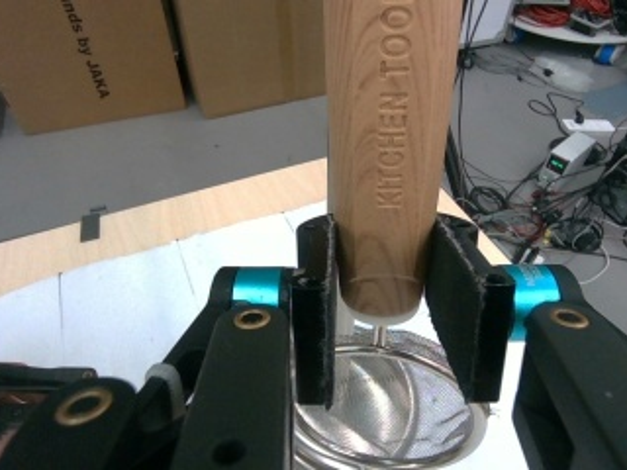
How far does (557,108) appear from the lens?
1978 mm

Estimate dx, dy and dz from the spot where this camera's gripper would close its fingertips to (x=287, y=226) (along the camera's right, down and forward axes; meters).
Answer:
(-0.046, -0.017, 0.400)

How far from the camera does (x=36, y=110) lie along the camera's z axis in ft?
5.409

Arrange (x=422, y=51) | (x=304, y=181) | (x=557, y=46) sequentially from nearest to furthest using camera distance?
(x=422, y=51), (x=304, y=181), (x=557, y=46)

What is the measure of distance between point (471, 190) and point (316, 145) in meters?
0.629

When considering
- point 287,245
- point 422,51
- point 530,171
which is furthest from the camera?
point 530,171

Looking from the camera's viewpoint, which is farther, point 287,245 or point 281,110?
point 281,110

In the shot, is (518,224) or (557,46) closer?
(518,224)

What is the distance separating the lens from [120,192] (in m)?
1.520

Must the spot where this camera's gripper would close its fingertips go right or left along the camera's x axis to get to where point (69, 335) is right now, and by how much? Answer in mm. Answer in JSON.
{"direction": "left", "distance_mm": 246}

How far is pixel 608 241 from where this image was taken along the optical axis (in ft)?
4.569

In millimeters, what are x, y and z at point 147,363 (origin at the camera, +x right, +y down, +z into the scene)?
(-150, 117, 395)

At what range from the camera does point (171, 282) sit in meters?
0.456

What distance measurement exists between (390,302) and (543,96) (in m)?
2.365

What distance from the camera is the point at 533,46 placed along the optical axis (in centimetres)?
244.2

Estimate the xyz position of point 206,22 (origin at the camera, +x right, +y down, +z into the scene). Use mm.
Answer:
(-381, -764, 1547)

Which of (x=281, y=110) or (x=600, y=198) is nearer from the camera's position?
(x=600, y=198)

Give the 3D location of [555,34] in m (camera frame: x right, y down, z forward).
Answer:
(1.339, -1.112, 2.261)

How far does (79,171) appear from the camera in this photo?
5.233 feet

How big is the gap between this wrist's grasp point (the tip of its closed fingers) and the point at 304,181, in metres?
0.490

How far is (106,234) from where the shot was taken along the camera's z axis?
0.528m

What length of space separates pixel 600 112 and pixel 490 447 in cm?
218.4

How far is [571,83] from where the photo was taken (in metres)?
2.155

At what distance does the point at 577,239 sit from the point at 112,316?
1420mm

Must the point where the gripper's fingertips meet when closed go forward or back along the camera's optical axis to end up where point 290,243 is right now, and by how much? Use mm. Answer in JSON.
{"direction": "forward", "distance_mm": 381}

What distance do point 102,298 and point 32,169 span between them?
4.724ft

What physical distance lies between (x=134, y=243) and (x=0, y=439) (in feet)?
0.970
